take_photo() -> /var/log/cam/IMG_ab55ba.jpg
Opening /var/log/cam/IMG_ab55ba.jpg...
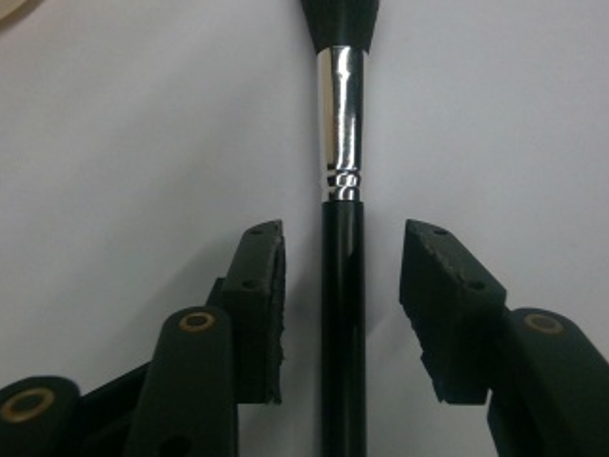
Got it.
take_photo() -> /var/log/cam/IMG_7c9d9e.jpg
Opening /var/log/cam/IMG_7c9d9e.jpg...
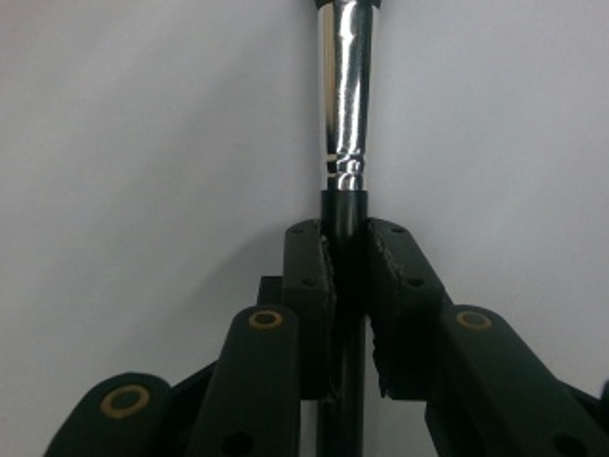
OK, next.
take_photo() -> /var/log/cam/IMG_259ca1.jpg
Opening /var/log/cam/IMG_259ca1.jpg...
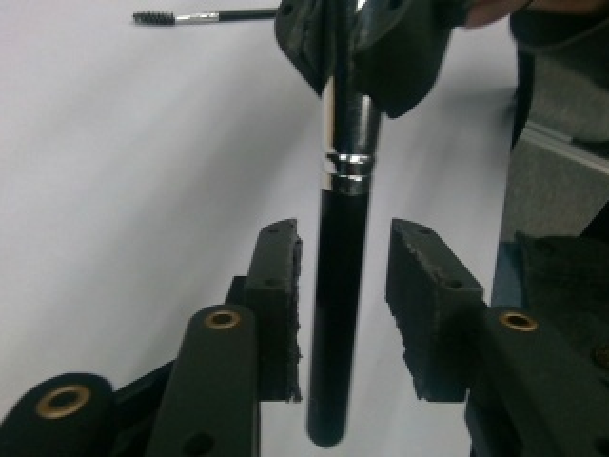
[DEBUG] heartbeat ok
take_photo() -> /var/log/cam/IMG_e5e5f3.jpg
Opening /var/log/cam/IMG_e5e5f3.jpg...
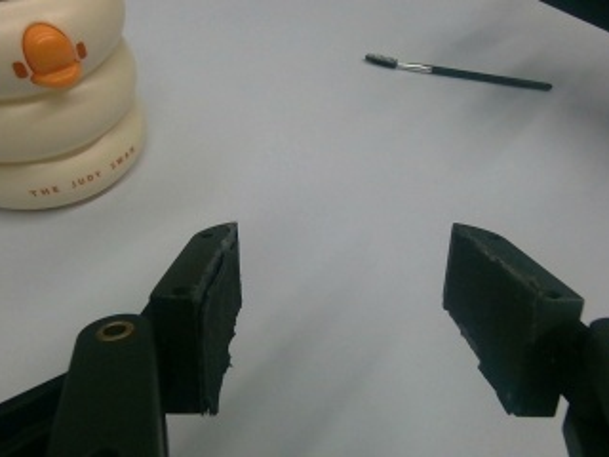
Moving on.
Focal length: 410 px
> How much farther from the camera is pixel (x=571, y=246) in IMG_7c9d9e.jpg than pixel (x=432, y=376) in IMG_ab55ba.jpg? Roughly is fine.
28 millimetres
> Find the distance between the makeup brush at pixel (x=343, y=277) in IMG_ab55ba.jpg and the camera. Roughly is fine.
108 millimetres
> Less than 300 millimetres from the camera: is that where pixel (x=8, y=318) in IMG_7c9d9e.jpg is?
Yes
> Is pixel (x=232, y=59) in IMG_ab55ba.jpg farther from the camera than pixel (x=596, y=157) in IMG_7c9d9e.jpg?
Yes
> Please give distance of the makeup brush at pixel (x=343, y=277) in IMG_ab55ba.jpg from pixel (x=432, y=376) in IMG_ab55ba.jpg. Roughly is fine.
35 millimetres
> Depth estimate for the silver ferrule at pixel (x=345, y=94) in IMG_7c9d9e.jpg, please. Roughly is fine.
87 millimetres
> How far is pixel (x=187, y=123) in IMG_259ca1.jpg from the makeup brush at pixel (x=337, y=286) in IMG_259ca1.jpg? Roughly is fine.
175 millimetres
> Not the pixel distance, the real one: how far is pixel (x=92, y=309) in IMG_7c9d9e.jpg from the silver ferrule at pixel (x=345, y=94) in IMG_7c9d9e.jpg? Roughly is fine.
91 millimetres
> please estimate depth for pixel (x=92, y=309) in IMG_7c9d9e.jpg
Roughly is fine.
117 millimetres
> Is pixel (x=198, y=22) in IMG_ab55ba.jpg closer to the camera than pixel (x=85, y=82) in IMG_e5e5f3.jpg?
Yes
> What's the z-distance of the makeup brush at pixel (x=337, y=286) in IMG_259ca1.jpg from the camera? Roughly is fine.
99 millimetres
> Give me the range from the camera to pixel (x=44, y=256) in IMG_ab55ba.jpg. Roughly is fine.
121 millimetres
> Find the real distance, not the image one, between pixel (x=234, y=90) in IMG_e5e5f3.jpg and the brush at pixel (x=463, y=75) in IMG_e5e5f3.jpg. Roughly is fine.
194 millimetres
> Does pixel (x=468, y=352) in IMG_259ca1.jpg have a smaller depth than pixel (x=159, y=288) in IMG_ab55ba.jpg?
Yes
